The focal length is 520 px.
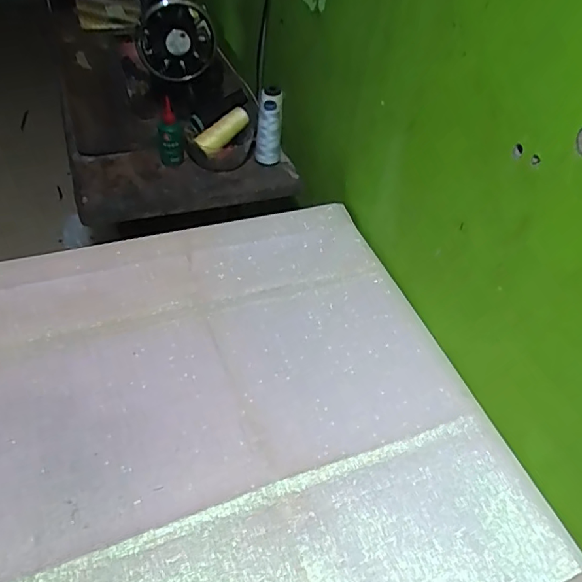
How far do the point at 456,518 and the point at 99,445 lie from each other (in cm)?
39.4

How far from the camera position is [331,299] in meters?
0.748

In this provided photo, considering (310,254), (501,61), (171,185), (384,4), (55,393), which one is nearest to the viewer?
(501,61)

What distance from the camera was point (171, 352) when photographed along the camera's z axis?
659mm

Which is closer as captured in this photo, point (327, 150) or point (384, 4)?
point (384, 4)

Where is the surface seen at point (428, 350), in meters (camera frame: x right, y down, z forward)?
(0.186, 0.081, 0.696)

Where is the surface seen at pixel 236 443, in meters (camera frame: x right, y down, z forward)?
(-0.062, 0.172, 0.584)

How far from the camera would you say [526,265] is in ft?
1.757

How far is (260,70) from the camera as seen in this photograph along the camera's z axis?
1.187 metres

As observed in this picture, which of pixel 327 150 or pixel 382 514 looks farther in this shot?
pixel 327 150

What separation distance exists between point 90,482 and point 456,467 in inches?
15.77

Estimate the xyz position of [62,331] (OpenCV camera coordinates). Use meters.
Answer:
(-0.298, 0.053, 0.672)

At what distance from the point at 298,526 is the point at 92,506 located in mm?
212

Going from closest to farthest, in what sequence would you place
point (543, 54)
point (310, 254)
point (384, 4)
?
1. point (543, 54)
2. point (384, 4)
3. point (310, 254)

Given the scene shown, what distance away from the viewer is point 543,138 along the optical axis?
47.9cm

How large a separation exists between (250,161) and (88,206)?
30.7 centimetres

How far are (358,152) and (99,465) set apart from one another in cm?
59.9

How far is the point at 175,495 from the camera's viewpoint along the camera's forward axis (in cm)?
53.8

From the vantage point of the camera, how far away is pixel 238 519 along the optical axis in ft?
1.728

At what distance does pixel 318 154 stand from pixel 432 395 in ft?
1.885

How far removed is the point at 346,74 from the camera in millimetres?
868

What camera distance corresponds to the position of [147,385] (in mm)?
622

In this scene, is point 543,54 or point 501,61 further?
point 501,61
